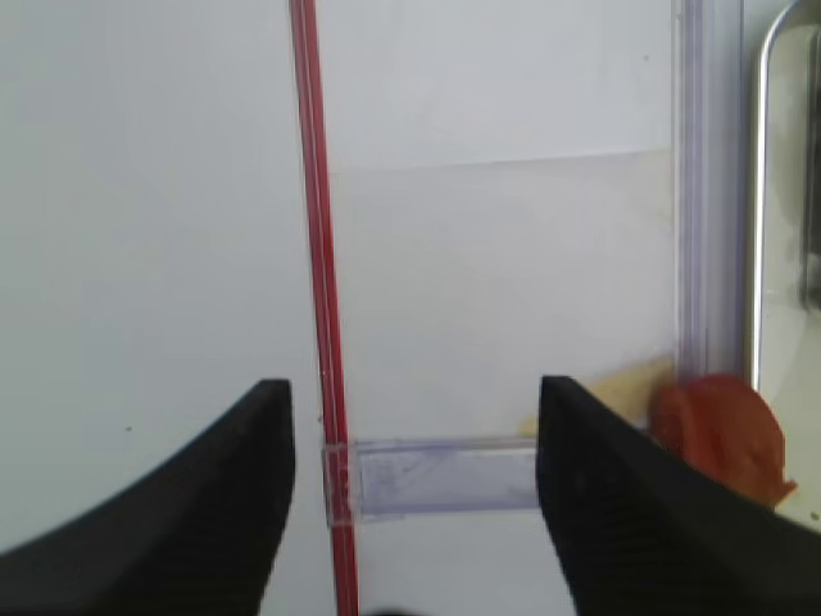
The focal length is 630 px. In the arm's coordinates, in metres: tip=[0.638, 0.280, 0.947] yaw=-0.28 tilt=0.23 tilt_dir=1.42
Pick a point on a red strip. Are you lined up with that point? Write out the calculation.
Red strip: pixel (331, 384)
Where the gripper would land: (421, 285)
Gap right in the picture ≈ -0.043 m
Gap up in the picture ≈ -0.048 m
Picture right, in the arm's axes = (cos(yaw), sin(yaw)) = (cos(-0.28), sin(-0.28)) = (0.961, -0.276)
Picture up, in the arm's axes = (-sin(yaw), cos(yaw)) = (0.276, 0.961)
Move = gap right · picture right + gap up · picture up = -0.043 · (0.961, -0.276) + (-0.048) · (0.276, 0.961) = (-0.055, -0.034) m
Target = tip + move = (0.638, 0.280) + (-0.055, -0.034) = (0.583, 0.246) m
Distance to move = √((-0.055)² + (-0.034)²) = 0.065 m
Lined up (within 0.02 m)? 0.065 ≥ 0.02, so no
